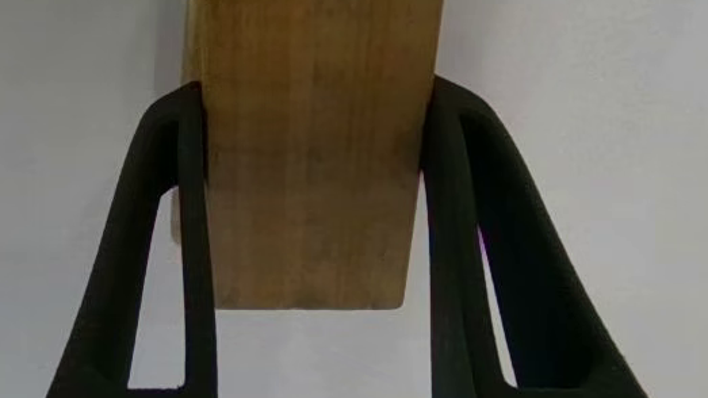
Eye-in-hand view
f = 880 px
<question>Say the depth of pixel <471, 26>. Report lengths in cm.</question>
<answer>23.4</answer>
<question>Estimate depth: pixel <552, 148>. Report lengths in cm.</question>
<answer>25.4</answer>
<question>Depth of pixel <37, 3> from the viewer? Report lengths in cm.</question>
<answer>21.2</answer>
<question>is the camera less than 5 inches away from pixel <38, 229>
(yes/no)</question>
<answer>No.</answer>
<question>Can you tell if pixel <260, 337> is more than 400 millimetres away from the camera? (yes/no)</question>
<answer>No.</answer>
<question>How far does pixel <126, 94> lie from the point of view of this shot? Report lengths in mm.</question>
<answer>227</answer>
